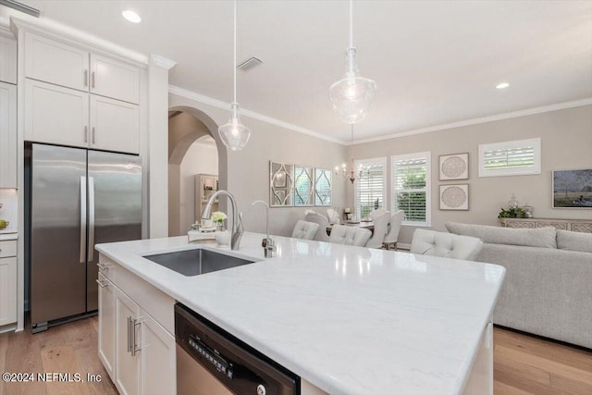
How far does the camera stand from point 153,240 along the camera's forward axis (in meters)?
2.28

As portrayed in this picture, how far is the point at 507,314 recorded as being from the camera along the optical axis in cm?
245

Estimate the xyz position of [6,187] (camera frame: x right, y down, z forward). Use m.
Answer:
(-2.62, -0.09, 2.43)

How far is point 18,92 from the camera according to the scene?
241cm

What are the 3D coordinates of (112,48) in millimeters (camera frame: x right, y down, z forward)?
(-1964, -1593, 2871)

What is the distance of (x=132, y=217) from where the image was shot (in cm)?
290

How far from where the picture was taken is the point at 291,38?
2711 mm

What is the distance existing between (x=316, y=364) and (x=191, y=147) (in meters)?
7.21

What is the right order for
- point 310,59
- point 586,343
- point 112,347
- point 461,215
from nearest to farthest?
point 112,347
point 586,343
point 310,59
point 461,215

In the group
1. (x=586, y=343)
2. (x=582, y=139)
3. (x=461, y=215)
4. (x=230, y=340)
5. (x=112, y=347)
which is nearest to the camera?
(x=230, y=340)

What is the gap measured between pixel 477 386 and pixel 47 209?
330 centimetres

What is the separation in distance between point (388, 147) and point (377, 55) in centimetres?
372

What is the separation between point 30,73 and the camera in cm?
245

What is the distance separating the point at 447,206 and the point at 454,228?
10.6 feet

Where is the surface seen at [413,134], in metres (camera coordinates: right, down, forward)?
(2.69, -1.43, 6.11)

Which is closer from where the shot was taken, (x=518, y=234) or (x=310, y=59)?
(x=518, y=234)

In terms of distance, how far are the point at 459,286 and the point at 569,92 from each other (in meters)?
5.02

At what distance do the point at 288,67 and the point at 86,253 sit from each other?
9.74 feet

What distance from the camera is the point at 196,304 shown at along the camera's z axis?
86 centimetres

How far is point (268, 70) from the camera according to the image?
336 cm

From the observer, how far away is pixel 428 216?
5.86 meters

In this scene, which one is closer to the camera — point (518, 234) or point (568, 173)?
point (518, 234)
